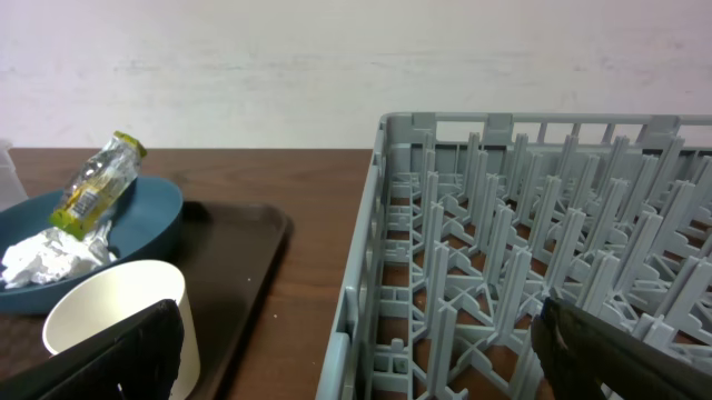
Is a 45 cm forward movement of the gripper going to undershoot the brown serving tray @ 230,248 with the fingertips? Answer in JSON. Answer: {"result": false}
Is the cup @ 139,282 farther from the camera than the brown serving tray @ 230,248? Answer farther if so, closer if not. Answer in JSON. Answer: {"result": "closer"}
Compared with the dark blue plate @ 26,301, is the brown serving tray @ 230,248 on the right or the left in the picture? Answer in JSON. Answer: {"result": "right"}
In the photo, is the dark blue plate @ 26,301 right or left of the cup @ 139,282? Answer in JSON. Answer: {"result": "left"}
